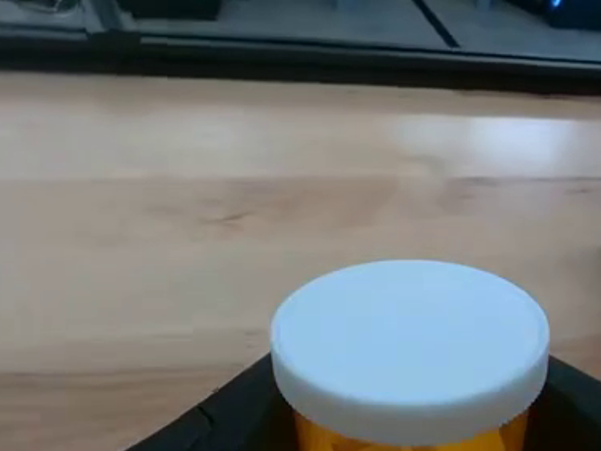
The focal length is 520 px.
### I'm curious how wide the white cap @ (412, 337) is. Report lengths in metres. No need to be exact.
0.04 meters

